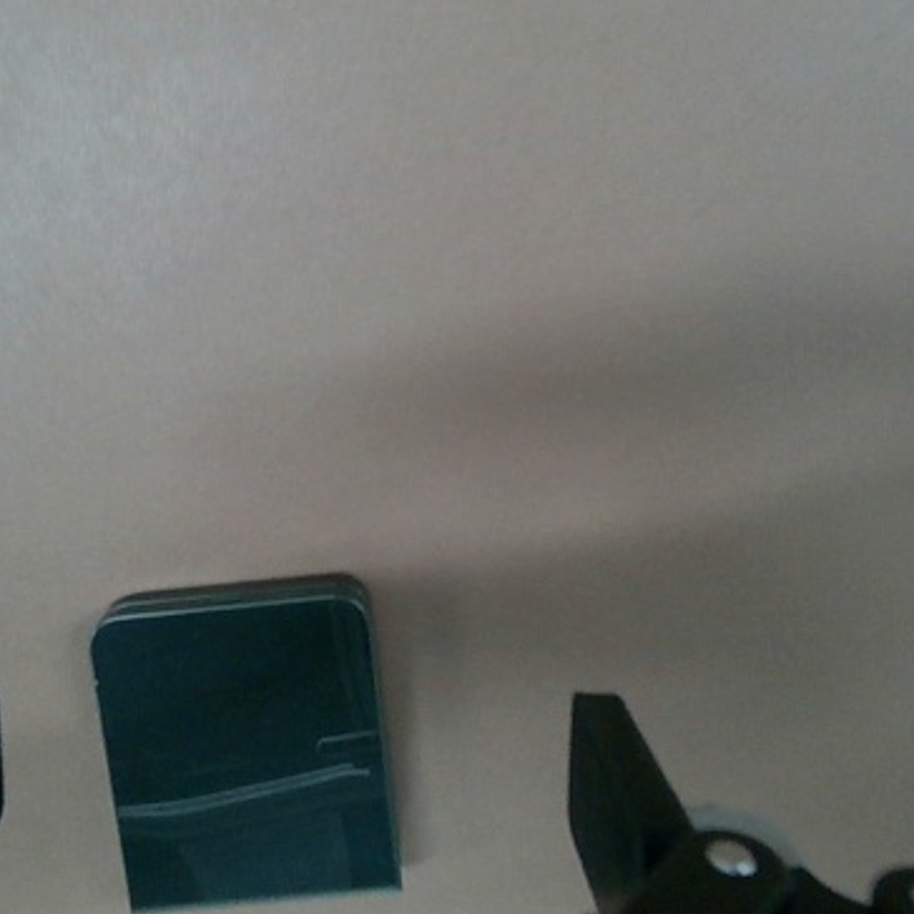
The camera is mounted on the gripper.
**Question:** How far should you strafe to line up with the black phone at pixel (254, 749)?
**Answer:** 0.015 metres to the left

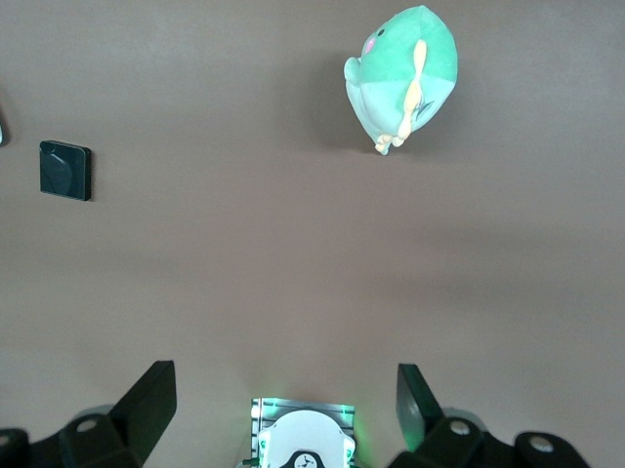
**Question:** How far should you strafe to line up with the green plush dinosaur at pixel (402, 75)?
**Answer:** 0.100 metres to the right

